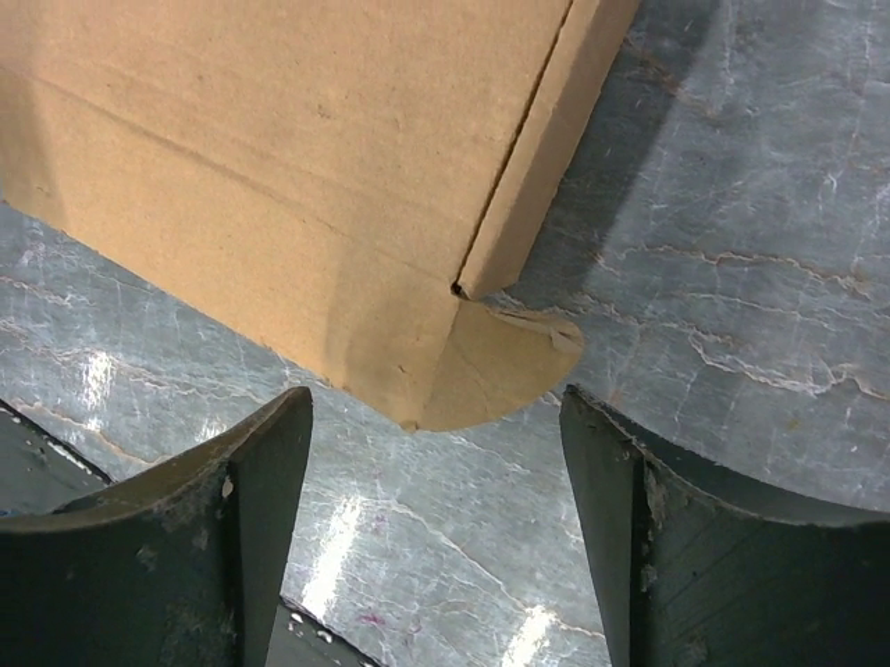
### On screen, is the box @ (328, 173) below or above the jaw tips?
above

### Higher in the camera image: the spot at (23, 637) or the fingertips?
the fingertips

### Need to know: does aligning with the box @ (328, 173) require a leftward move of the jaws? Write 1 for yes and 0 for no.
1

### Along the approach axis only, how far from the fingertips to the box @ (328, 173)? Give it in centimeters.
3.8 centimeters

